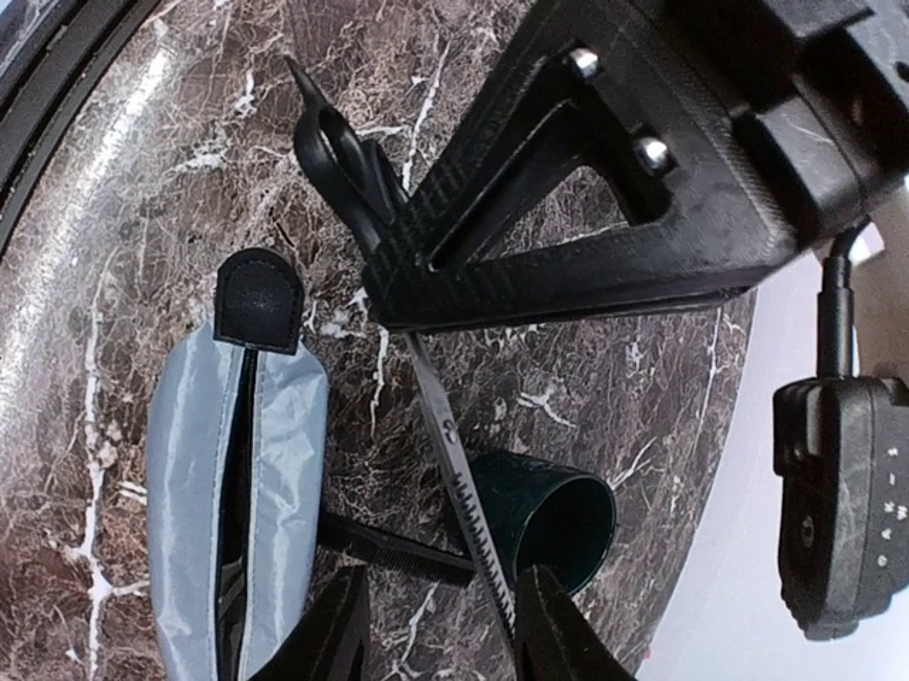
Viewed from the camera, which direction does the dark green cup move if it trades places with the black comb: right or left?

left

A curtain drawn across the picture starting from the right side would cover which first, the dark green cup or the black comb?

the dark green cup

